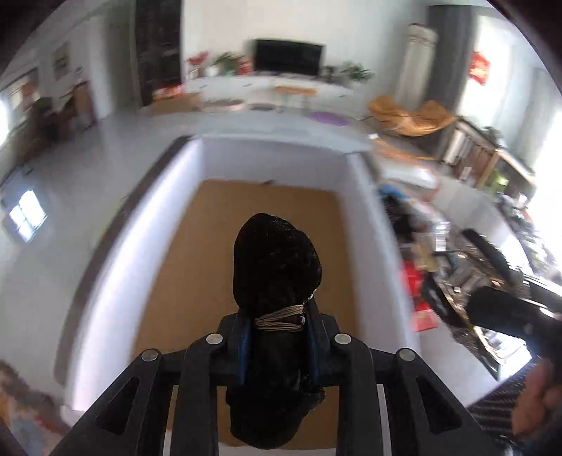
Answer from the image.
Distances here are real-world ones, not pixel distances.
The point at (112, 299) and the point at (228, 81) are 295.1 cm apart.
The distance from the camera to the point at (228, 81) is 216.4 cm.
Looking through the camera, the point at (209, 81) is about 216.2 cm away.
The Euclidean distance from the point at (131, 266) to the point at (268, 366) measures 22.4 cm.
Measured in 3D, the distance from the point at (123, 346) to the point at (209, 81) is 306.1 cm.
In this image, the depth of the point at (131, 266) is roughly 22.0 cm.
Looking through the camera, the point at (123, 346) is about 19.6 cm away.
Checking the point at (112, 299) against the point at (164, 133), the farther from the camera turns out to be the point at (164, 133).
